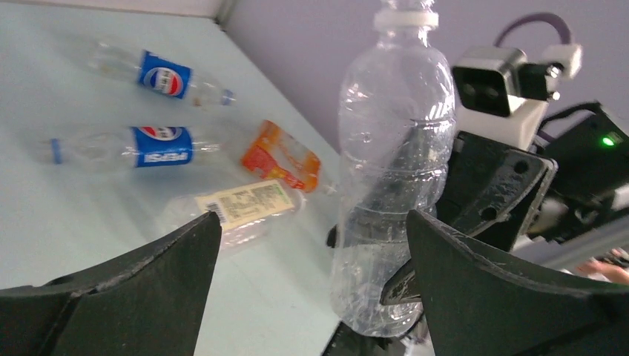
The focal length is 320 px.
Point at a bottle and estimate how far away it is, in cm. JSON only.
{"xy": [396, 111], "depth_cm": 15.3}
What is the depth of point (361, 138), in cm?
16.4
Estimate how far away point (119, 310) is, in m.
0.073
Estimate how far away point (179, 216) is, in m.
0.426
